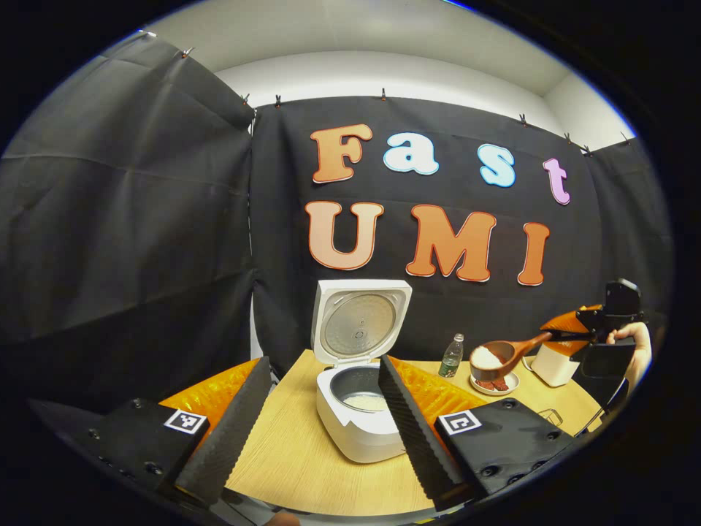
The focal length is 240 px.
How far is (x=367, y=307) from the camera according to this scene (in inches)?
19.50

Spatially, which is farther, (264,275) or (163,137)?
(264,275)

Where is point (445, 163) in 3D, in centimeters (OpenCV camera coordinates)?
(41.0, -46.8, 84.0)

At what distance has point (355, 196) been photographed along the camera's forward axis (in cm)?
90.7

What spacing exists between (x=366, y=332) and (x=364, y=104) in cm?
112.0

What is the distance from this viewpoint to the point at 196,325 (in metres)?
0.647

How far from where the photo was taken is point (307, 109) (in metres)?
0.932

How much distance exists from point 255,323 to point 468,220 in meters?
1.079

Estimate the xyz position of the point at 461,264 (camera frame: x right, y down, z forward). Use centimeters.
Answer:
(43.4, 0.7, 84.1)

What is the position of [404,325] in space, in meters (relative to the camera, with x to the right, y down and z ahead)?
(0.218, 0.280, 0.885)

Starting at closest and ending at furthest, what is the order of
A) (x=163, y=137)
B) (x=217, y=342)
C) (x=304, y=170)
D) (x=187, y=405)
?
1. (x=187, y=405)
2. (x=163, y=137)
3. (x=217, y=342)
4. (x=304, y=170)

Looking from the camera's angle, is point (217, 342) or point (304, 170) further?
point (304, 170)

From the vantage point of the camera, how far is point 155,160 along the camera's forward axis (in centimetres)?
43.9

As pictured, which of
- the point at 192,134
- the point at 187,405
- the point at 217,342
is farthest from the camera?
the point at 217,342

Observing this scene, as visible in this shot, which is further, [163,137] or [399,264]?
[399,264]

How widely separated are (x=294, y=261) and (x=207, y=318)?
46.4 cm

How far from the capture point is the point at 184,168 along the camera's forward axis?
22.33 inches

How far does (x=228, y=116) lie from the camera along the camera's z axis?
0.736m

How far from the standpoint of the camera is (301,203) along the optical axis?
95.2 cm

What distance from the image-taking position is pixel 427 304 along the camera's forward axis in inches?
34.16

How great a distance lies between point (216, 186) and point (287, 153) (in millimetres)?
405

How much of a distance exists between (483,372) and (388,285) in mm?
289

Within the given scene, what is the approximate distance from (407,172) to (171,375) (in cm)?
121.2
